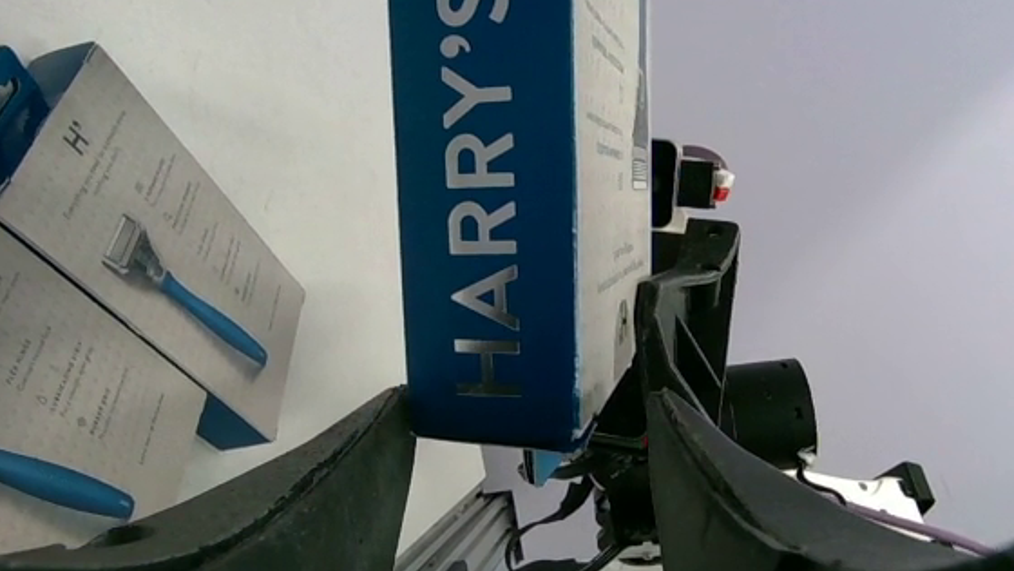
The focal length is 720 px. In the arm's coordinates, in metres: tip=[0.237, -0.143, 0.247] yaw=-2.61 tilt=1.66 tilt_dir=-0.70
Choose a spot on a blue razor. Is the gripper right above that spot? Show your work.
Blue razor: at (133, 256)
Going straight down, the gripper lands: left of the image
Error right in the image ≈ -0.004 m
Error up in the image ≈ 0.165 m
Image right, in the arm's axes = (cos(yaw), sin(yaw)) = (cos(-2.61), sin(-2.61)) = (-0.862, -0.507)
Image up, in the arm's axes = (-sin(yaw), cos(yaw)) = (0.507, -0.862)
Move = error right × image right + error up × image up = -0.004 × (-0.862, -0.507) + 0.165 × (0.507, -0.862) = (0.087, -0.140) m
Target = tip + move = (0.237, -0.143) + (0.087, -0.140) = (0.324, -0.283) m
Distance to move = √(0.087² + (-0.140)²) = 0.165 m
Lined up (within 0.02 m)? 0.165 ≥ 0.02, so no
